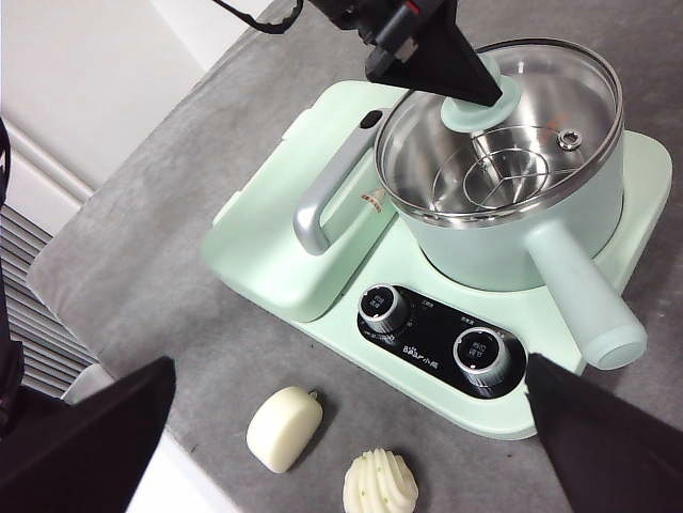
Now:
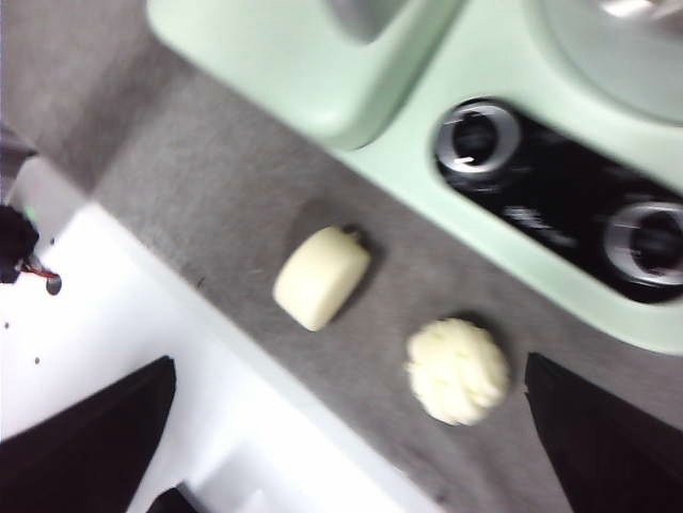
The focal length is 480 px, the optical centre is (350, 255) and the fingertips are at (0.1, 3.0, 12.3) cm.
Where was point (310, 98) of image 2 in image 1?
[284, 286]
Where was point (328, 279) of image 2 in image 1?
[287, 418]
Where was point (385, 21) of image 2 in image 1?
[332, 242]
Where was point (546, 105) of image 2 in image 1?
[424, 287]
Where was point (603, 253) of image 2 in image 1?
[455, 368]
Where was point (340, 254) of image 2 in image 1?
[297, 401]
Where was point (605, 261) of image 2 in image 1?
[457, 373]
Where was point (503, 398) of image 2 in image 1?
[410, 506]
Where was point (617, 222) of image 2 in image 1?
[458, 344]
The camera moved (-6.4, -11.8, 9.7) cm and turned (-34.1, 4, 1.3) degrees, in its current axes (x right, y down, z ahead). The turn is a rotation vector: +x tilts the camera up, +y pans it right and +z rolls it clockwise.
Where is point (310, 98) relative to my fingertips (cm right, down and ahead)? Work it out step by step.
Same point in image 1: (284, 286)
Lens distortion: small
Without the rotation = (284, 286) rotated by (34.1, -4, -1.3) degrees = (232, -26)
Shift in y = -26 - 98 = -124 px
Pixels from centre = -26 - 255 = -281 px
Depth = (focal length · move down - pixels from centre · move ahead) / shift = (480 · (-11.8) - (-281) · 9.7) / (-124) = (-5664 - (-2725.7)) / (-124) = -2938.3 / (-124) = 23.7 cm
Right of the camera = (x - centre x) · depth / focal length = (310 - 350) · 23.7 / 480 = -2.0 cm
Down from the camera = (y - centre y) · depth / focal length = (98 - 255) · 23.7 / 480 = -7.8 cm
Offset = (right, down, depth) - fingertips = (-2.0, -7.8, 23.7) - (0.1, 3.0, 12.3) = (-2.1, -10.8, 11.4) cm
Between the fingers? no
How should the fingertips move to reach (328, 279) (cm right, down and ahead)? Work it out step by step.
Same point in image 1: (287, 418)
Lens distortion: small
Without the rotation = (287, 418) rotated by (34.1, -4, -1.3) degrees = (253, 125)
Shift in y = 125 - 279 = -154 px
Pixels from centre = 125 - 255 = -130 px
Depth = (focal length · move down - pixels from centre · move ahead) / shift = (480 · (-11.8) - (-130) · 9.7) / (-154) = (-5664 - (-1261)) / (-154) = -4403 / (-154) = 28.6 cm
Right of the camera = (x - centre x) · depth / focal length = (328 - 350) · 28.6 / 480 = -1.3 cm
Down from the camera = (y - centre y) · depth / focal length = (279 - 255) · 28.6 / 480 = 1.4 cm
Offset = (right, down, depth) - fingertips = (-1.3, 1.4, 28.6) - (0.1, 3.0, 12.3) = (-1.4, -1.6, 16.3) cm
Between the fingers? no
